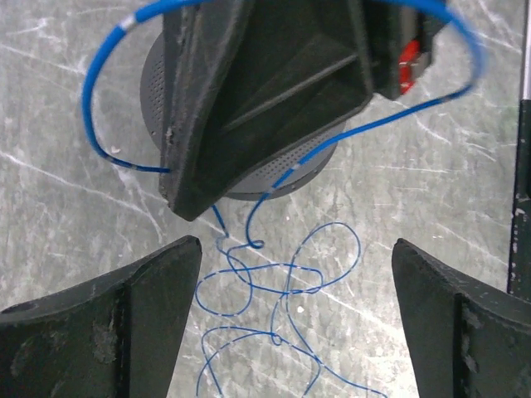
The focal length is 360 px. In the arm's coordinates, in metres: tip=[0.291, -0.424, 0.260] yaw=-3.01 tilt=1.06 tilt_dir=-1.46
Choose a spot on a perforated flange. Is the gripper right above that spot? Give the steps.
Perforated flange: at (255, 184)
Where the gripper would land: (296, 255)
Offset right in the picture ≈ -0.039 m
Offset up in the picture ≈ 0.062 m
Picture right, in the arm's axes = (cos(yaw), sin(yaw)) = (cos(-3.01), sin(-3.01)) = (-0.991, -0.131)
Picture up, in the arm's axes = (-sin(yaw), cos(yaw)) = (0.131, -0.991)
Move = offset right × picture right + offset up × picture up = -0.039 × (-0.991, -0.131) + 0.062 × (0.131, -0.991) = (0.047, -0.056) m
Goal = tip + move = (0.291, -0.424) + (0.047, -0.056) = (0.338, -0.480) m
Distance to move = √(0.047² + (-0.056)²) = 0.073 m
Lined up (within 0.02 m)? 0.073 ≥ 0.02, so no
